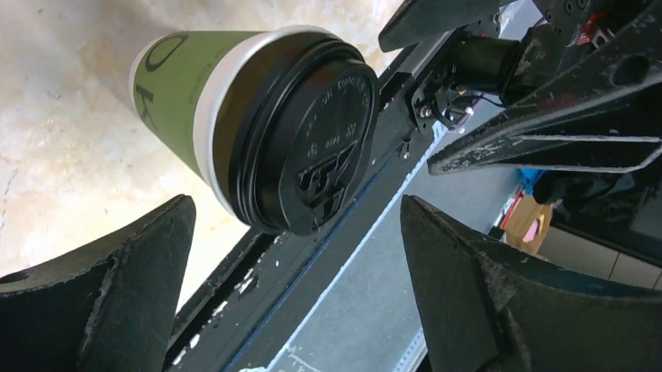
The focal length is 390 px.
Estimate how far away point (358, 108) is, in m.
0.169
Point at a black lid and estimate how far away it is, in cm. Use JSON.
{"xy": [304, 140], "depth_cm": 14.1}
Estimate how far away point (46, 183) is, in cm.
20.8
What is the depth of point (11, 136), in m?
0.191
